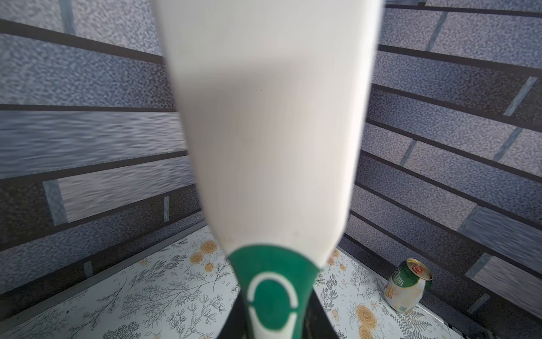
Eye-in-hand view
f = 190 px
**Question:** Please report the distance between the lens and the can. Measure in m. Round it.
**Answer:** around 0.44 m

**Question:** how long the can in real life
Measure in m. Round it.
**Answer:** around 0.13 m

